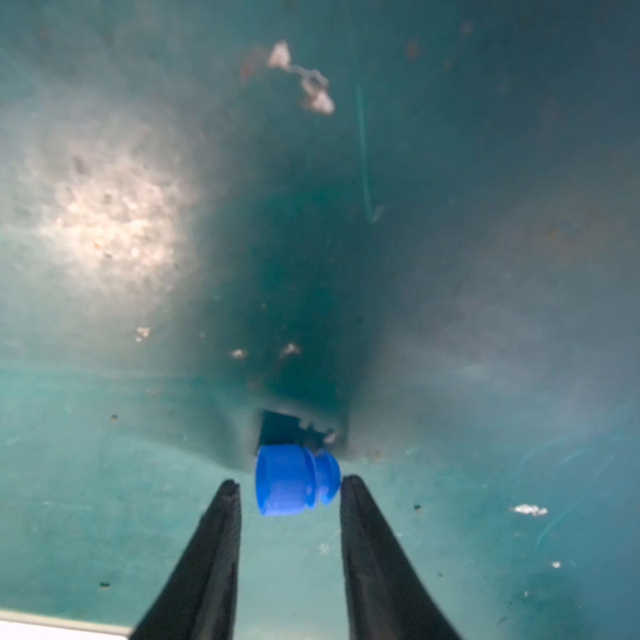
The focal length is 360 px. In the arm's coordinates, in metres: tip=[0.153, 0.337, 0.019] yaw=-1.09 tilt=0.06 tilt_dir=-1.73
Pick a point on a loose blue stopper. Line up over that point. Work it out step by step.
Loose blue stopper: pixel (295, 478)
Going straight down, the gripper lands at: (284, 504)
Offset right in the picture ≈ 0.003 m
Offset up in the picture ≈ 0.012 m
Picture right, in the arm's axes = (cos(yaw), sin(yaw)) = (cos(-1.09), sin(-1.09)) = (0.462, -0.887)
Picture up, in the arm's axes = (-sin(yaw), cos(yaw)) = (0.887, 0.462)
Move = offset right × picture right + offset up × picture up = 0.003 × (0.462, -0.887) + 0.012 × (0.887, 0.462) = (0.012, 0.003) m
Goal = tip + move = (0.153, 0.337) + (0.012, 0.003) = (0.165, 0.340) m
Distance to move = √(0.012² + 0.003²) = 0.012 m
Already lined up (within 0.02 m)? 0.012 < 0.02, so yes
